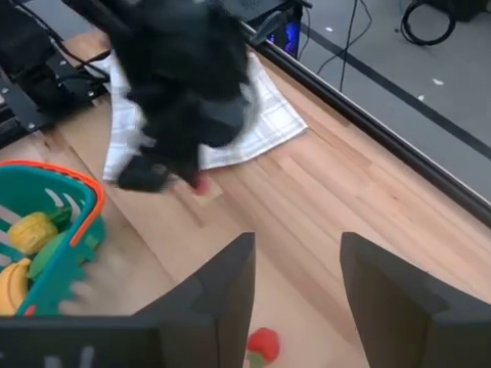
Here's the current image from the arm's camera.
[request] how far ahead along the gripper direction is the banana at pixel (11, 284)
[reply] Something like 23.6 cm.
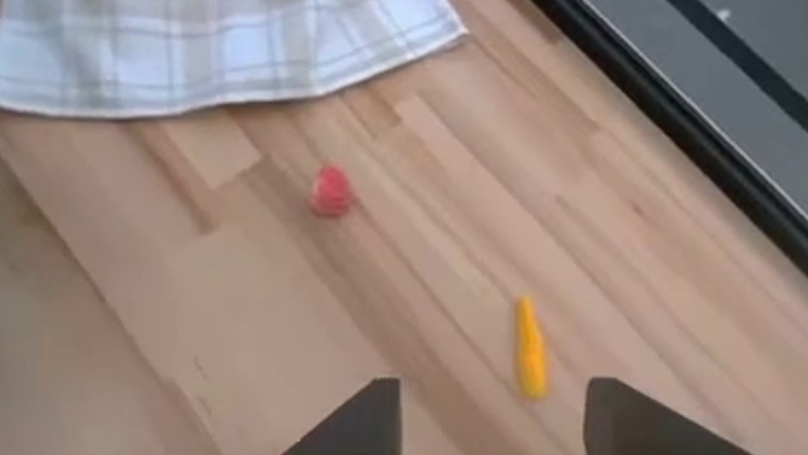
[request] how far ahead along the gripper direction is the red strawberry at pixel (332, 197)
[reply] Something like 36.1 cm.
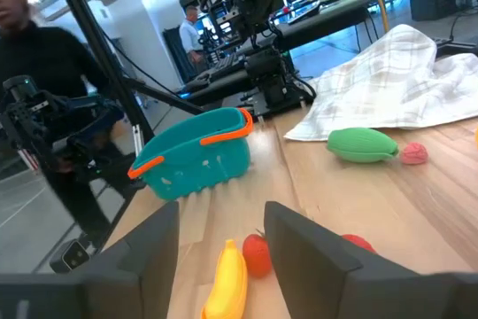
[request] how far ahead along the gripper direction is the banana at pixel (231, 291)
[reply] Something like 10.9 cm.
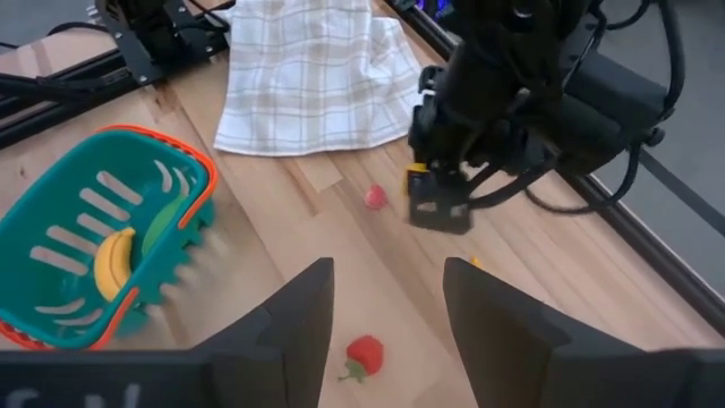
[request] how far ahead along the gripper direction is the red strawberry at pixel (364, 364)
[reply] Something like 20.0 cm.
